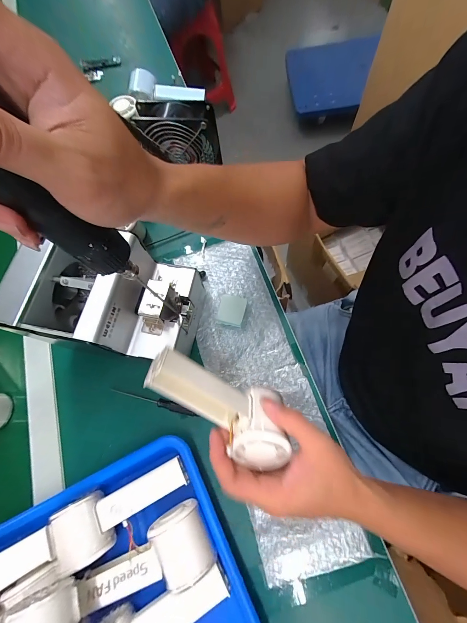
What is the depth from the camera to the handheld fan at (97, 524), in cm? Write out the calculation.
Edges: (53, 553), (182, 469)
Physical span parallel to the image plane ≈ 17.4 cm
Span in the image = √((182 - 53)² + (553 - 469)²) = 154 px
Focal length ≈ 270 px
Depth = focal length · physical span / span in the image = 270 · 17.4 / 154 = 30.5 cm
